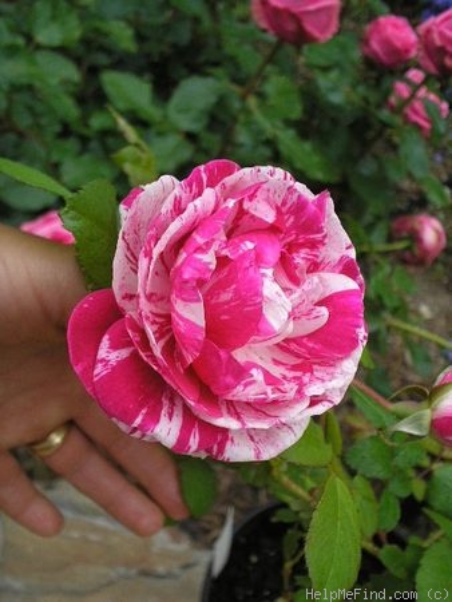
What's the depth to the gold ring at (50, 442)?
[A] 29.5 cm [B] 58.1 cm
B

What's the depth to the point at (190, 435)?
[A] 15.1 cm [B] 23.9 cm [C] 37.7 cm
C

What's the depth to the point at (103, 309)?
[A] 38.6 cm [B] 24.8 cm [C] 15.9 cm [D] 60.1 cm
A

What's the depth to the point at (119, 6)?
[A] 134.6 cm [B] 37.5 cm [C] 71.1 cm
C

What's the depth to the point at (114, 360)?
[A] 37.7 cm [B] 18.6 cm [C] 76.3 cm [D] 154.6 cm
A

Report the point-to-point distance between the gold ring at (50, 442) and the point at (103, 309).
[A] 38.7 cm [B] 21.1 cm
B

